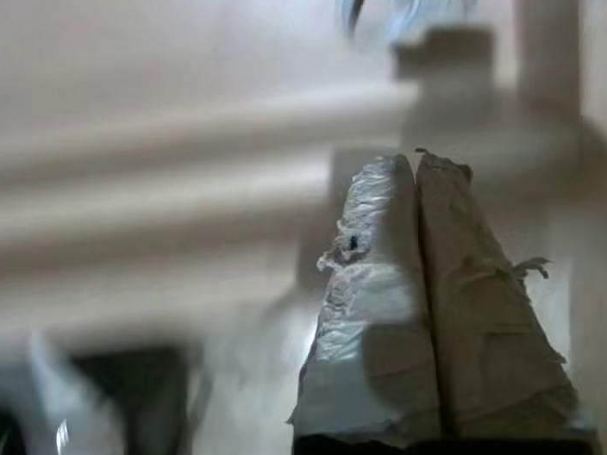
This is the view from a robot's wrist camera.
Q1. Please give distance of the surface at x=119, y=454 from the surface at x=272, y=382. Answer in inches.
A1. ~10.0 in

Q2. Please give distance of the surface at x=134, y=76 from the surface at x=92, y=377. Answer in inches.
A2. ~12.5 in

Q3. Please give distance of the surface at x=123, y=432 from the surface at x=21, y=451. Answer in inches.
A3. ~3.7 in

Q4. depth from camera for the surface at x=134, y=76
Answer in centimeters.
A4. 38.0 cm from the camera.

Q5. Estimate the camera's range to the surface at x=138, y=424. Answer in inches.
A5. It's about 23.5 in away.

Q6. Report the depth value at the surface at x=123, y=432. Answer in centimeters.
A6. Maybe 57.4 cm.

